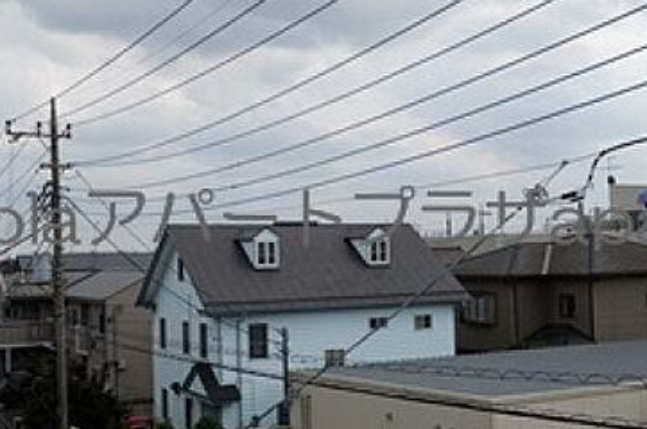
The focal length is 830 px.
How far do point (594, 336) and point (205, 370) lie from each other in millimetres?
8671

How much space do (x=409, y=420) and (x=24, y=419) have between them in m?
6.55

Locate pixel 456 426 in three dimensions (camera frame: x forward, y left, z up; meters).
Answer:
(8.89, -1.42, -2.27)

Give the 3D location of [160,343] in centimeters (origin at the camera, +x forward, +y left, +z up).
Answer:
(1776, 350, -277)

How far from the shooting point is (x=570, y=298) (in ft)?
62.1

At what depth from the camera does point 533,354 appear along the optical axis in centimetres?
1322

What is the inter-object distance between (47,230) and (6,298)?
1469 centimetres

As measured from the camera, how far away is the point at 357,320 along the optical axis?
1676 cm

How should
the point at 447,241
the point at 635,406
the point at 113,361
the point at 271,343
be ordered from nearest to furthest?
the point at 635,406
the point at 271,343
the point at 113,361
the point at 447,241

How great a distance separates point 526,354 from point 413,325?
4.08m

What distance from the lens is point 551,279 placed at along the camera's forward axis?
19.1 m

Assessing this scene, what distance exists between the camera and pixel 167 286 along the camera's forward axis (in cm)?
1745

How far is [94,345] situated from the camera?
66.7 feet

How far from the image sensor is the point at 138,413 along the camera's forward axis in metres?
18.3

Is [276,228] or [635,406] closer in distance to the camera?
[635,406]

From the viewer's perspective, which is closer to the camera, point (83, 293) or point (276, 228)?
point (276, 228)

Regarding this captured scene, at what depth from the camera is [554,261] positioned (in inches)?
766

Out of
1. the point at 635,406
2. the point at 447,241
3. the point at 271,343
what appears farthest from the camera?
the point at 447,241

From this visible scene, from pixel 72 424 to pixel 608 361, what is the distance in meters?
7.93

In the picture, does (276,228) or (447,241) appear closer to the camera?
(276,228)

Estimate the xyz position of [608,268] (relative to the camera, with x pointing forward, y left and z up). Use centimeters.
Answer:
(1842, -628, -119)

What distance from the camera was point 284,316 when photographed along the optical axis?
15.9 m

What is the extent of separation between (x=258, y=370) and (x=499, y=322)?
281 inches
